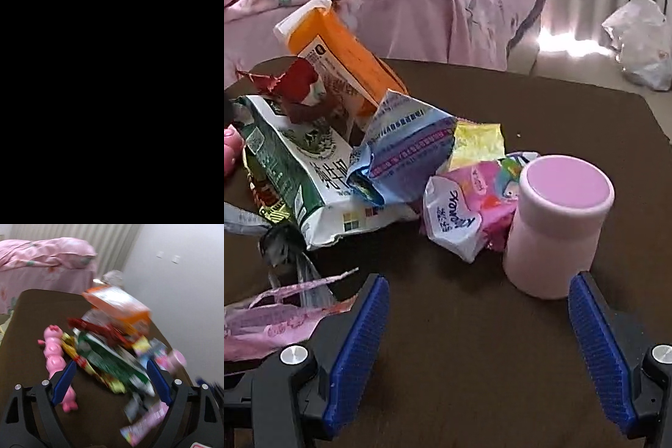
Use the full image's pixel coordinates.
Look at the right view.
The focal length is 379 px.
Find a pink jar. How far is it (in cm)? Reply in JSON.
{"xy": [558, 222], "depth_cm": 17.6}
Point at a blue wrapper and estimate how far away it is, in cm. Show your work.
Position in the image: (405, 149)
Endpoints: (372, 205), (429, 105)
Size in the image = √((429 - 372)² + (205 - 105)²) = 115 px
True size ≈ 6.5 cm
Distance from the camera = focal length × true size / size in the image = 379 × 6.5 / 115 = 21.4 cm
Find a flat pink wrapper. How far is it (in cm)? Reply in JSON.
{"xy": [265, 320], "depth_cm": 15.9}
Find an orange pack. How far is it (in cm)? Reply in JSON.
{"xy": [341, 52], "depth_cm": 21.8}
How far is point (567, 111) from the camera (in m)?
0.41
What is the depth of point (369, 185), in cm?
20.7
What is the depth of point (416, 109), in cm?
21.3
